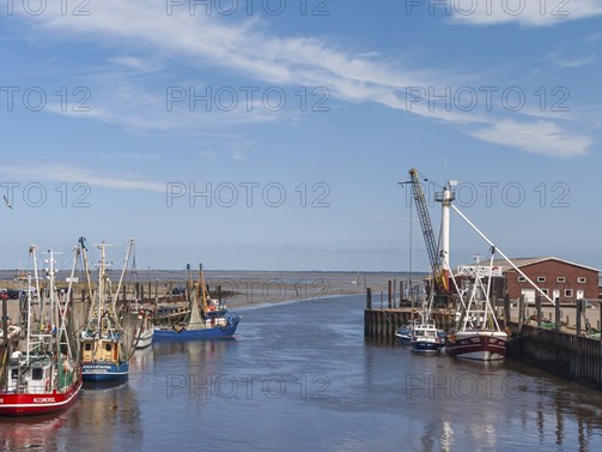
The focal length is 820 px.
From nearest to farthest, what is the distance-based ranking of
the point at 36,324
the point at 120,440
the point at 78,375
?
1. the point at 120,440
2. the point at 78,375
3. the point at 36,324

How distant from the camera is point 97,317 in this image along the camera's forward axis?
70191 millimetres

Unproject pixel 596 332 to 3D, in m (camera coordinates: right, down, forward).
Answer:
(23.34, 8.41, 64.88)

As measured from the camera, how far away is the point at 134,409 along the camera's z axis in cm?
5111

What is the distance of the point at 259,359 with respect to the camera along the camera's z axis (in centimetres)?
7791

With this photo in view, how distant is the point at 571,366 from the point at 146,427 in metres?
34.8

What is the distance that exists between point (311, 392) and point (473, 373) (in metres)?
18.2

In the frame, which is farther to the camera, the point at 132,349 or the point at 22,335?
the point at 132,349

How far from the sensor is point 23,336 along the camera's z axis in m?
56.5

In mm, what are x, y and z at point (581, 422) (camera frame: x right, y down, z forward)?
(16366, 11475, 48000)

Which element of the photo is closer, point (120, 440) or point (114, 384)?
point (120, 440)

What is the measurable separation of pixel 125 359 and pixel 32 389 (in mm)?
18322

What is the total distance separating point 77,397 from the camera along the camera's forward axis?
53.6 meters

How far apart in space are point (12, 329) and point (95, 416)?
66.6 ft

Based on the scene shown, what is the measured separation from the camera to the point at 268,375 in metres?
65.9

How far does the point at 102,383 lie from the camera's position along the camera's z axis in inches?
2330

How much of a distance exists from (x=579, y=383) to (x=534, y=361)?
40.2 feet

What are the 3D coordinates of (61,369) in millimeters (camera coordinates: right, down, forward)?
(-14810, 8886, 50120)

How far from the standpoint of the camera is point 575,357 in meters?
63.4

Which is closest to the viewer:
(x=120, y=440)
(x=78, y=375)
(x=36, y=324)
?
(x=120, y=440)

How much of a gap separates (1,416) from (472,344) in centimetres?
4556

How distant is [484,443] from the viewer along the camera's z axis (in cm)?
4301

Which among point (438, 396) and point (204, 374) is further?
point (204, 374)
